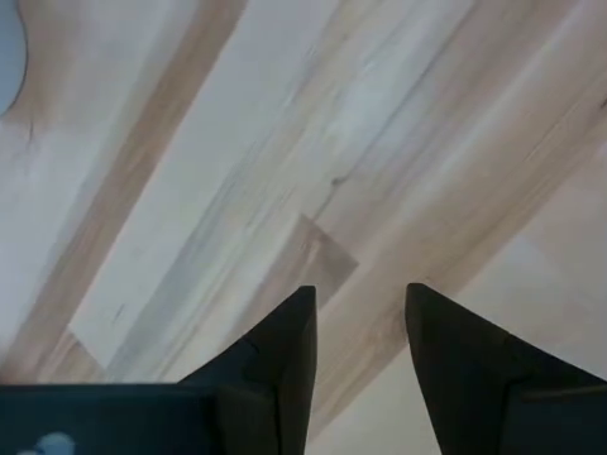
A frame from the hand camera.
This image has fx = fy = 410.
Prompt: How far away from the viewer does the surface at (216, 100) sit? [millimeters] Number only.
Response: 230

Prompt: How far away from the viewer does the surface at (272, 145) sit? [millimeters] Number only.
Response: 219

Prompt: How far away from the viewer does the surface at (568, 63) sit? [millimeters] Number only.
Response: 160

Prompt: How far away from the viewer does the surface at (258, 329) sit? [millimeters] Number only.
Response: 77

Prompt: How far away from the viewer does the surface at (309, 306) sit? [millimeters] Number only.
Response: 93

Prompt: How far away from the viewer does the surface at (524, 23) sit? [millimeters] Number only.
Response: 165

